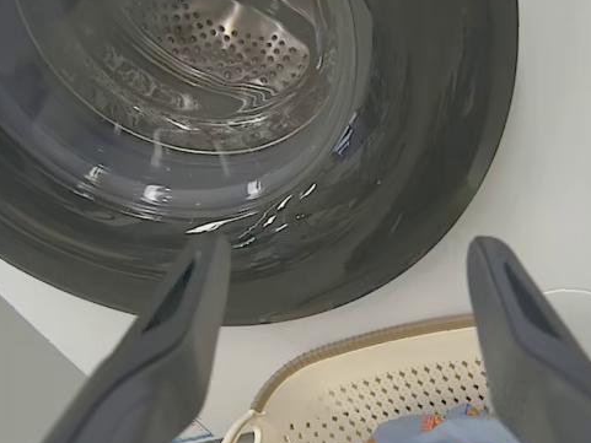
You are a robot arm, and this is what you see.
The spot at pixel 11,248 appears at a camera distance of 0.490m.
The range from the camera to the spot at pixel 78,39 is 0.440m.
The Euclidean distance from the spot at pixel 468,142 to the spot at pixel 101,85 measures 0.284m.
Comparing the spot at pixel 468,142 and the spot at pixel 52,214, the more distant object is the spot at pixel 52,214.
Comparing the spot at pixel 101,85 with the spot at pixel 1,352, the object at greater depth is the spot at pixel 1,352.
